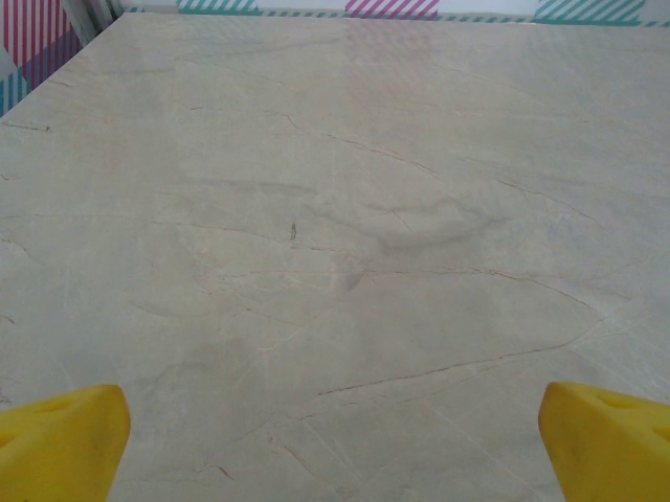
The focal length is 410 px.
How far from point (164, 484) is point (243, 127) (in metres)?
0.21

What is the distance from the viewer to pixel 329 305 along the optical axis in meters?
0.18

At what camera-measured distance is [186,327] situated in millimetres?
174

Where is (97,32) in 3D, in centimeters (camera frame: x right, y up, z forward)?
(-24.8, 23.6, 43.7)

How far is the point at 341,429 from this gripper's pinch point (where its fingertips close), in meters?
0.06

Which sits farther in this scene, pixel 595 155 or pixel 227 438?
pixel 595 155

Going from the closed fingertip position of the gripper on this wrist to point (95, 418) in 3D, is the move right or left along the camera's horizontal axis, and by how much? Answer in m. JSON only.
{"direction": "left", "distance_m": 0.048}

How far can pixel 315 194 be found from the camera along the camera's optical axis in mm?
225

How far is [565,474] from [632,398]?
2.1 cm

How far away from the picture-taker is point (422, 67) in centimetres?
31.1

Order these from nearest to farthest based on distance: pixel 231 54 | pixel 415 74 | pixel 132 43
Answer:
pixel 415 74 < pixel 231 54 < pixel 132 43

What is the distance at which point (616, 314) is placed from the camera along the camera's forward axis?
171 mm

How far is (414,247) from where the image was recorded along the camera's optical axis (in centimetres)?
19.8

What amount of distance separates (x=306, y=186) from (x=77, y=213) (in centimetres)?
12.6

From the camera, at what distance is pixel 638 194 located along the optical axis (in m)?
0.22

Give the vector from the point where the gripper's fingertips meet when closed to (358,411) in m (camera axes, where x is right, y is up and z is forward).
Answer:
(0.010, -0.023, 0.056)

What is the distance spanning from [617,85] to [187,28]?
35.5cm

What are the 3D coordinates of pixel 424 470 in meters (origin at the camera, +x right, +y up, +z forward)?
(0.032, -0.072, 0.135)

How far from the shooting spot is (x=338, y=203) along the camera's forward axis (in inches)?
8.63

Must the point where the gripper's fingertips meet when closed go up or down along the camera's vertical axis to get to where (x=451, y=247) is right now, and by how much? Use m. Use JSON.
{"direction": "up", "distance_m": 0.038}

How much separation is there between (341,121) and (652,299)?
19.2cm

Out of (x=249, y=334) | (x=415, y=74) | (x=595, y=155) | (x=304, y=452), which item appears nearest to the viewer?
(x=304, y=452)

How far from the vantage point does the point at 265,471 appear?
0.449 feet

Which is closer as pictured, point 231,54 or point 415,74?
point 415,74

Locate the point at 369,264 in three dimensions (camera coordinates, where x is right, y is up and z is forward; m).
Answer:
(0.019, -0.005, 0.193)

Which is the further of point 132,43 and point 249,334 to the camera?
point 132,43

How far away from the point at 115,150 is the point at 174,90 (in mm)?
74
